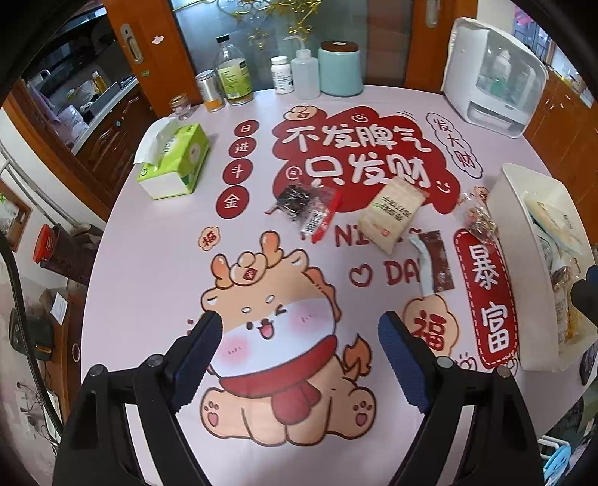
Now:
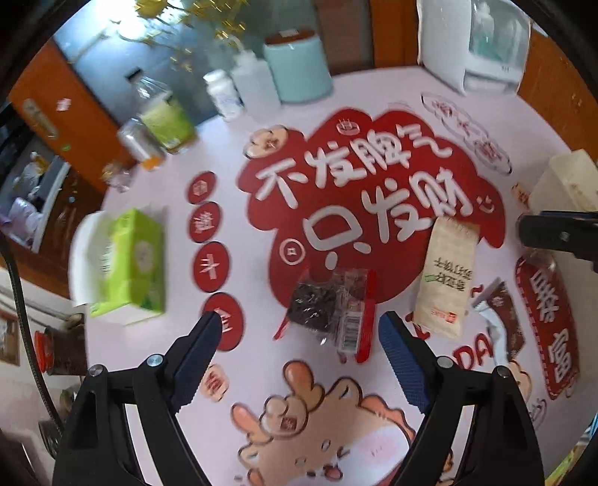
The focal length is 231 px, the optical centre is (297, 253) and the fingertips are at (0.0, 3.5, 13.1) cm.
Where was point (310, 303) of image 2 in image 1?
[293, 195]
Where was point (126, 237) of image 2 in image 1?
[188, 136]
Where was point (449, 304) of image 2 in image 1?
[387, 225]
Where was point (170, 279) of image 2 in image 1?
[204, 175]
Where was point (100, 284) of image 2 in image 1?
[159, 157]
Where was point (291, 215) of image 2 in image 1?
[300, 155]
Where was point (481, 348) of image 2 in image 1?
[410, 270]
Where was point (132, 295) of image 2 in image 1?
[179, 169]
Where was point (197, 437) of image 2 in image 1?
[178, 275]
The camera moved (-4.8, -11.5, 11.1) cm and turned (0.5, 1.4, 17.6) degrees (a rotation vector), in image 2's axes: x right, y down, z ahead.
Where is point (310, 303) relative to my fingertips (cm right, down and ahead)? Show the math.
In image 1: (293, 195)
Lens distortion: small
With the camera's turn undone = (293, 195) rotated by (-0.5, -1.4, -17.6) degrees = (270, 202)
Shift in y = 202 − 303 = -101 px
Pixels from centre = 202 − 253 = -51 px
Depth = (focal length × move down − pixels from centre × move ahead) / shift = (231 × (-11.5) − (-51) × 11.1) / (-101) = (-2656.5 − (-566.1)) / (-101) = -2090.4 / (-101) = 20.7 cm
Right of the camera = (x − centre x) × depth / focal length = (310 − 297) × 20.7 / 231 = 1.2 cm
Down from the camera = (y − centre y) × depth / focal length = (303 − 253) × 20.7 / 231 = 4.5 cm
From the fingertips = (right, down, depth) − fingertips = (1.2, 4.5, 20.7) − (0.0, 3.5, 13.1) = (1.2, 1.0, 7.6) cm
Would closing now pinch that exact spot? no
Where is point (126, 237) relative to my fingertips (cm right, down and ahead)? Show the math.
In image 1: (188, 136)
Lens distortion: too large to triangulate
Depth by eye ≈ 22.3 cm
Right of the camera ≈ -20.7 cm
Down from the camera ≈ -2.0 cm
From the fingertips = (right, down, depth) − fingertips = (-20.7, -2.0, 22.3) − (0.0, 3.5, 13.1) = (-20.7, -5.5, 9.2) cm
Would closing now pinch that exact spot? no
